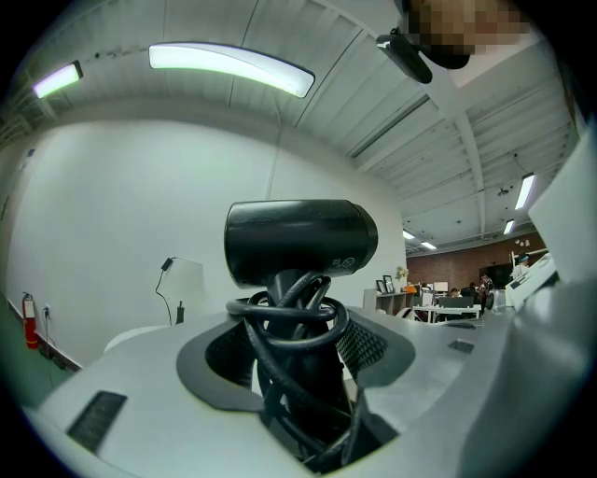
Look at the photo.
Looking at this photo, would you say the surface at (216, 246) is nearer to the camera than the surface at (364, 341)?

No

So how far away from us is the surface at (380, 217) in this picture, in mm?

About 1578 millimeters

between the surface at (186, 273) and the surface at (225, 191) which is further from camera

The surface at (225, 191)

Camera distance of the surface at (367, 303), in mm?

About 1129 millimeters

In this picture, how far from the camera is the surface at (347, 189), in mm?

About 1408 millimeters

